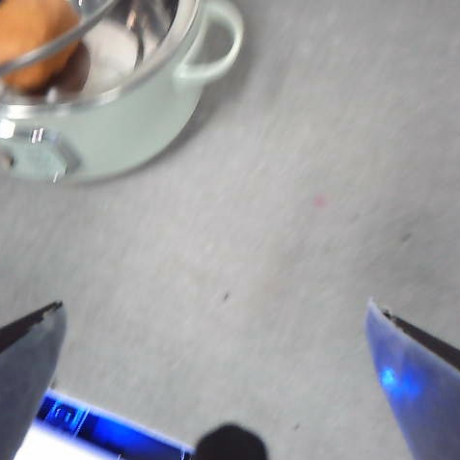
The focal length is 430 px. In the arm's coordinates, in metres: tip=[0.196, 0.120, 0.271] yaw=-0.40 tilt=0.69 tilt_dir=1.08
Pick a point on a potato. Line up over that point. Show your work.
Potato: at (28, 43)
Where the gripper would land: (199, 350)
Error right in the picture ≈ -0.138 m
Error up in the picture ≈ 0.219 m
Picture right, in the arm's axes = (cos(yaw), sin(yaw)) = (cos(-0.40), sin(-0.40)) = (0.921, -0.389)
Picture up, in the arm's axes = (-sin(yaw), cos(yaw)) = (0.389, 0.921)
Move = error right × picture right + error up × picture up = -0.138 × (0.921, -0.389) + 0.219 × (0.389, 0.921) = (-0.042, 0.255) m
Goal = tip + move = (0.196, 0.120) + (-0.042, 0.255) = (0.154, 0.375) m
Distance to move = √((-0.042)² + 0.255²) = 0.258 m
Already lined up (within 0.02 m)? 0.258 ≥ 0.02, so no
